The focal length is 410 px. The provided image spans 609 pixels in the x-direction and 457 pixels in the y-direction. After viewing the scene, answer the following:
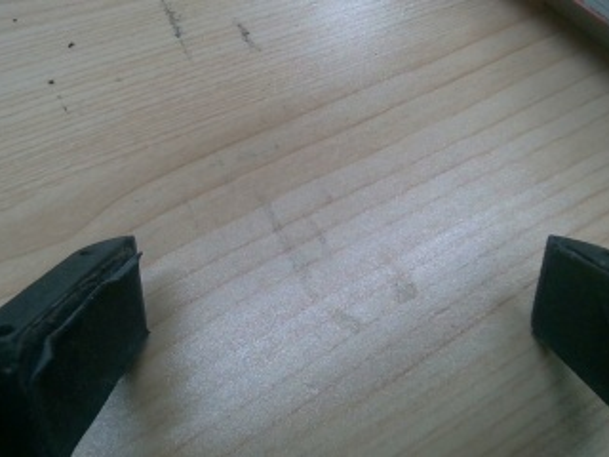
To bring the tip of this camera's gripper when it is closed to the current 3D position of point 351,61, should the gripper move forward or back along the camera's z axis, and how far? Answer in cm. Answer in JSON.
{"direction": "forward", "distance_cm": 2.4}

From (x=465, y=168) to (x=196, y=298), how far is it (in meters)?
0.082

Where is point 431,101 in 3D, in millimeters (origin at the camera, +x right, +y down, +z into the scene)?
(39, -40, 130)

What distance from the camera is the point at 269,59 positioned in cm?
13.7

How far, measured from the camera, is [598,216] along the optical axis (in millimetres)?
113

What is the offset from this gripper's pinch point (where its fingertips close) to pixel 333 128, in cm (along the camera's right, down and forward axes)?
(0.2, -3.8, 1.1)

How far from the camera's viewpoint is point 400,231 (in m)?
0.110

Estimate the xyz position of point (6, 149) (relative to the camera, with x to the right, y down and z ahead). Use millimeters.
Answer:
(-89, -24, 120)

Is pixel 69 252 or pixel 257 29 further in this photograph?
pixel 257 29

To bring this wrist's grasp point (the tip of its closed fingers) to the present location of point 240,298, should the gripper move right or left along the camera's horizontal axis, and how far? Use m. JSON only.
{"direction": "left", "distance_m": 0.022}

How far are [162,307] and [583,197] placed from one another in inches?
4.59

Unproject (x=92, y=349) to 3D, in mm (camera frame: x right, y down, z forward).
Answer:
(-35, 20, 67)

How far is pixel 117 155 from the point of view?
0.392 ft

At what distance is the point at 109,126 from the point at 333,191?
7.1cm

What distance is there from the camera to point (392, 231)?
0.361 feet

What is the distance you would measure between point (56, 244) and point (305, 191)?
0.068 metres

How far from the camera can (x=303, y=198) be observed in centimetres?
11.4

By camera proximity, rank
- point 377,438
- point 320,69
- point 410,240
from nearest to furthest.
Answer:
1. point 377,438
2. point 410,240
3. point 320,69

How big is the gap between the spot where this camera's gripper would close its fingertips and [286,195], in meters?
0.020

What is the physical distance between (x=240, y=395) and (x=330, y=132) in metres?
0.077

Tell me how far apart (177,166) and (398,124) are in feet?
0.219

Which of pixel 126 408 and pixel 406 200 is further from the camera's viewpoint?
pixel 406 200

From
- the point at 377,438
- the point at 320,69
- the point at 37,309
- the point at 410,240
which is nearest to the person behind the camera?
the point at 37,309

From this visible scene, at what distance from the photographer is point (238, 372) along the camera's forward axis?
3.69 inches

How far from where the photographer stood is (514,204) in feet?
0.375

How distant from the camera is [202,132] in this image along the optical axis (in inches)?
4.86

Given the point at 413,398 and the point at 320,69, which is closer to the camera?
the point at 413,398
